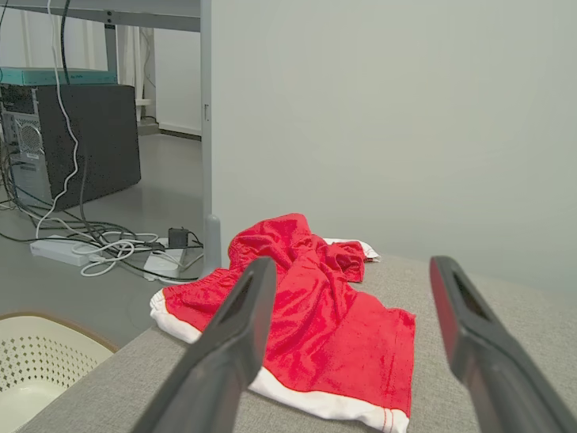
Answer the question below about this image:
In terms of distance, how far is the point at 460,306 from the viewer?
0.255ft

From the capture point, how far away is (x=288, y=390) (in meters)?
0.29

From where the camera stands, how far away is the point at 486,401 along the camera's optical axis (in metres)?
0.06

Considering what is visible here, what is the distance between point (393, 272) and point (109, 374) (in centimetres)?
32.1

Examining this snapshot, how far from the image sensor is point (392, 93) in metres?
0.74

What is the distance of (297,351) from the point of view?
33.1 centimetres

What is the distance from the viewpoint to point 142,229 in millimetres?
1601

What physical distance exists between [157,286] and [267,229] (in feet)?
2.37

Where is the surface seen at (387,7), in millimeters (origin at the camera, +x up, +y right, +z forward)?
(385, 180, 696)

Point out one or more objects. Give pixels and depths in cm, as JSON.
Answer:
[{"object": "garment", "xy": [322, 326], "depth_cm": 36.5}]

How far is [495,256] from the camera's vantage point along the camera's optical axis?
0.74 m

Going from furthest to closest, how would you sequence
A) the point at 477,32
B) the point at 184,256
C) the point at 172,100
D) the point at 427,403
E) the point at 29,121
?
the point at 172,100
the point at 29,121
the point at 184,256
the point at 477,32
the point at 427,403

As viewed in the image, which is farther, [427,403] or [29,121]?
[29,121]

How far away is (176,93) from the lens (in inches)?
126.26

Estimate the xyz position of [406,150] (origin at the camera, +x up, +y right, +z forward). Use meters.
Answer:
(0.132, 0.235, 0.759)

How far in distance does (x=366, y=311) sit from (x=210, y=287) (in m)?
0.17

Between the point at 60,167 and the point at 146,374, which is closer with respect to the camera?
the point at 146,374

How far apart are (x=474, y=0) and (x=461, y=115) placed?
19.8 centimetres
